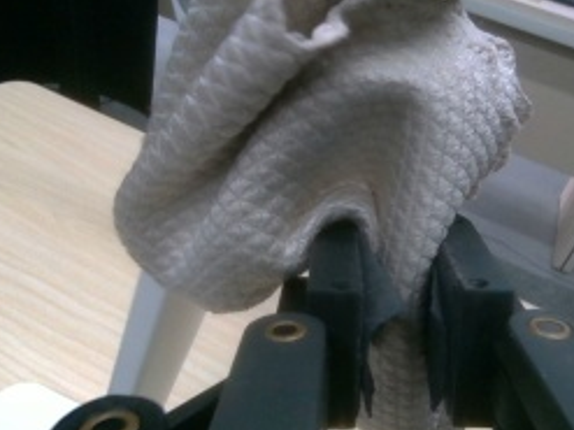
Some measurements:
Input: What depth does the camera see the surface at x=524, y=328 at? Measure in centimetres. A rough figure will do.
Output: 7 centimetres
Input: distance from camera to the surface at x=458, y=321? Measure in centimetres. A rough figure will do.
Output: 7 centimetres
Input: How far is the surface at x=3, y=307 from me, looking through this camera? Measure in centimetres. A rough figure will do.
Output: 38 centimetres
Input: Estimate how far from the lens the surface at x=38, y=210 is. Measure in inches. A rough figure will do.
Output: 19 inches
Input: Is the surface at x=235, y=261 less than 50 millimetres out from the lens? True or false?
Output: false
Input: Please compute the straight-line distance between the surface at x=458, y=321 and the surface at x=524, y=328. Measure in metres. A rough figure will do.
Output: 0.01 metres
